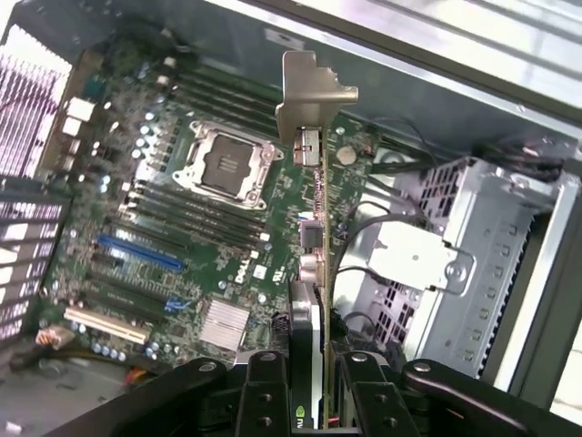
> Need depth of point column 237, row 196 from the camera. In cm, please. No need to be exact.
It's 37 centimetres away.
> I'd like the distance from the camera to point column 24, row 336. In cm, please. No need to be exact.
37 centimetres or so.
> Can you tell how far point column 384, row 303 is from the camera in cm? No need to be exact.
Point column 384, row 303 sits about 39 centimetres away.
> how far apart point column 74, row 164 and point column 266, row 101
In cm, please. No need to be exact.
Approximately 21 centimetres.
